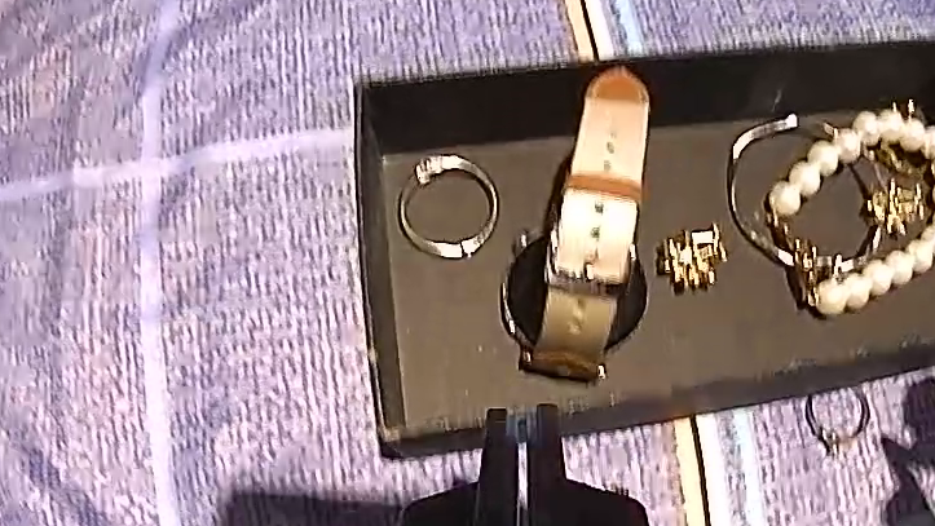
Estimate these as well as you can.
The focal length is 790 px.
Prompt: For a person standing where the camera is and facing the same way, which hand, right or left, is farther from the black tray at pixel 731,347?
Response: left

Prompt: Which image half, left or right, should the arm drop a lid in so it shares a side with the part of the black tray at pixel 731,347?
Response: right

